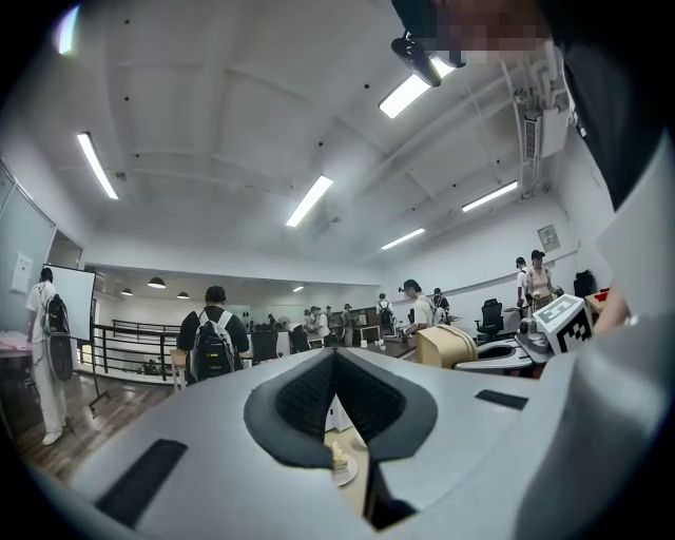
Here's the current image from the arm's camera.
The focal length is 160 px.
- sensor-to-surface at (233, 146) distance (m): 1.90
- distance from camera to the surface at (390, 150) (m): 2.24
- the surface at (391, 349) range from camera (m): 1.81
